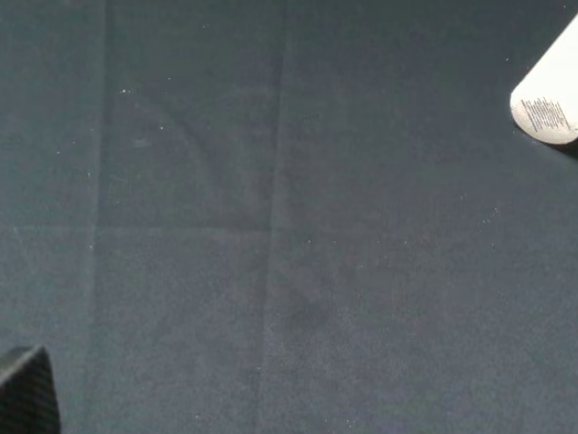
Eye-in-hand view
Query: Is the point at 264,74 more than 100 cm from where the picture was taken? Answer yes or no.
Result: No.
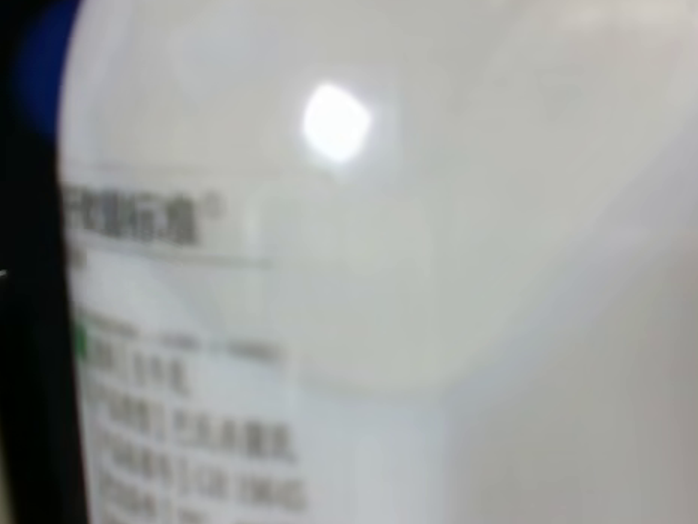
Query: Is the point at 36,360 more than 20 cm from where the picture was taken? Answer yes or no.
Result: Yes.
